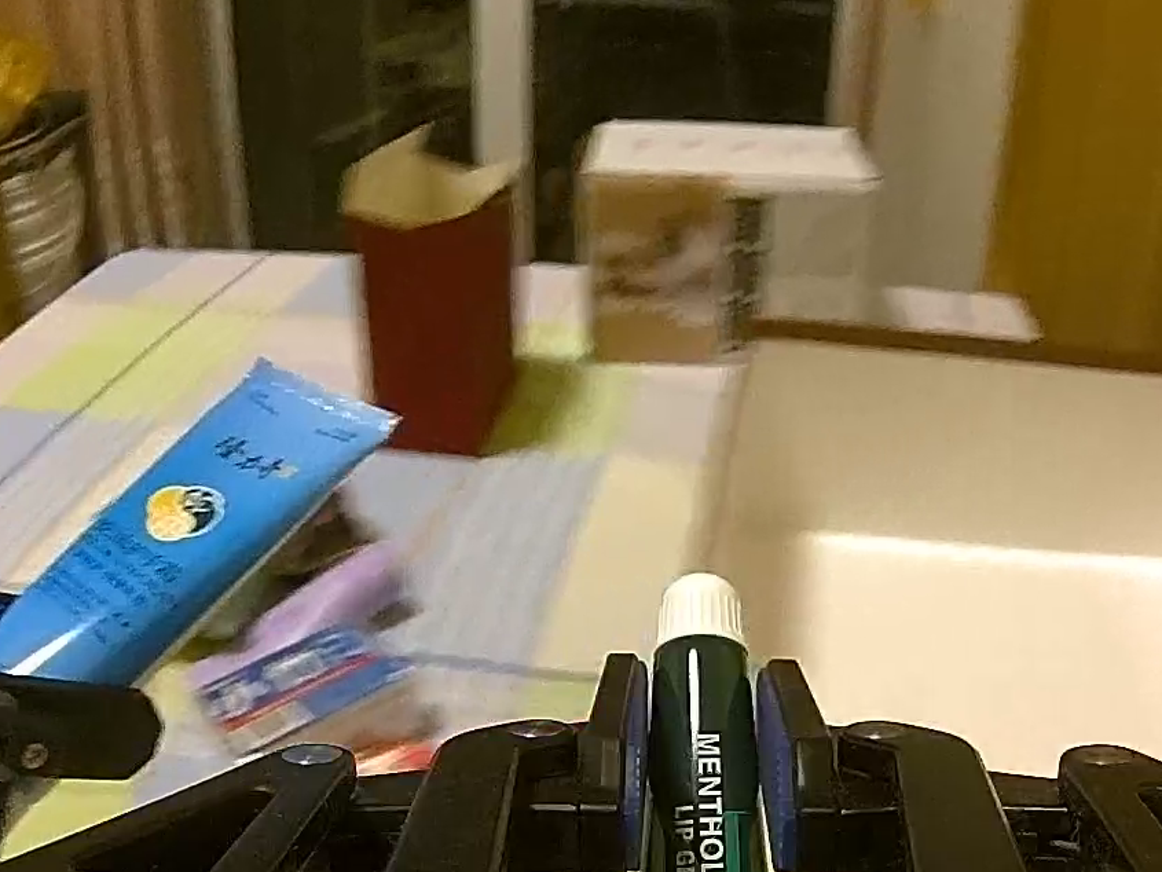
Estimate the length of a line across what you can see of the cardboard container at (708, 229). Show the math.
Physical size: about 18.9 cm
Edge pixels: (576, 240), (869, 245)
Apparent size = sqrt((869 - 576)^2 + (245 - 240)^2) = 293 px
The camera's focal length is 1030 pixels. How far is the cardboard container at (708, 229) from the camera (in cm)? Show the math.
Distance = focal length * physical size / apparent size = 1030 * 18.9 / 293 = 66.4 cm
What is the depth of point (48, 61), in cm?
149.1
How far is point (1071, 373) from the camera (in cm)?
47.2
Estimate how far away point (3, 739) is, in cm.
13.5
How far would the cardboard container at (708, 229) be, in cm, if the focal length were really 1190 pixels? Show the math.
Distance = focal length * physical size / apparent size = 1190 * 18.9 / 293 = 76.8 cm
